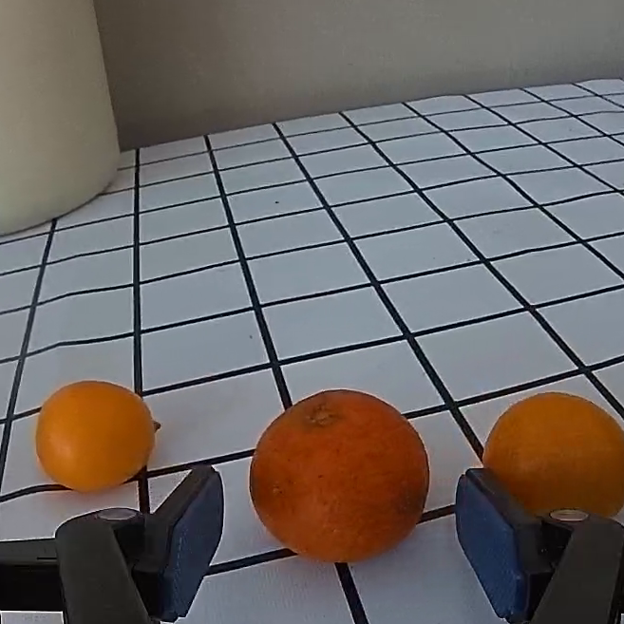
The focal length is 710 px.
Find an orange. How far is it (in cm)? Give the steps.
Location: (337, 468)
Edge pixels: (250, 476), (428, 476)
Span in pixels = 428 - 250 = 178 px
Physical span ≈ 4.1 cm
Depth = focal length · physical span / span in pixels = 710 · 4.1 / 178 = 16.4 cm
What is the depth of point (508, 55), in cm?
51.7
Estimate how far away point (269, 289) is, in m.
0.284
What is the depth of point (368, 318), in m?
0.259
